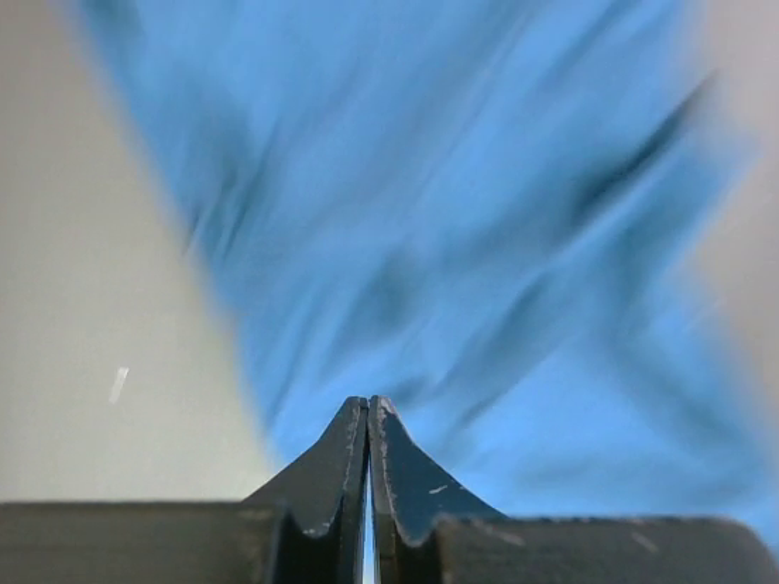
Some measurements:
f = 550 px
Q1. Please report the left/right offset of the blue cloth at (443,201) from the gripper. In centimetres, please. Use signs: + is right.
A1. 3.2

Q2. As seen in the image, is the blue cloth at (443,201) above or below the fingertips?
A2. above

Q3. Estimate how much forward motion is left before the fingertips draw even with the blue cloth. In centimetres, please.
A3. 11.8

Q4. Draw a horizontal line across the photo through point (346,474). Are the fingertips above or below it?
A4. above

